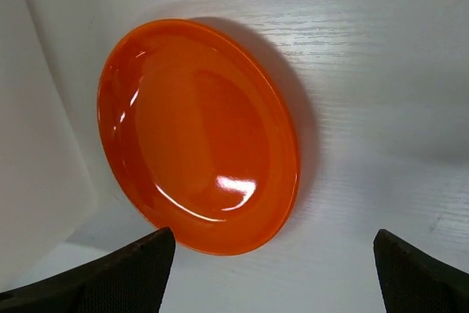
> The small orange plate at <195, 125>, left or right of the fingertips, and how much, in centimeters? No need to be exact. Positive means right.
-5
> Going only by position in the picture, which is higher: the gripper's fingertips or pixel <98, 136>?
pixel <98, 136>
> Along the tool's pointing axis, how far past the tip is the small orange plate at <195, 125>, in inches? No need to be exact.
4
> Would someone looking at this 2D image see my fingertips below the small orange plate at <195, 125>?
yes
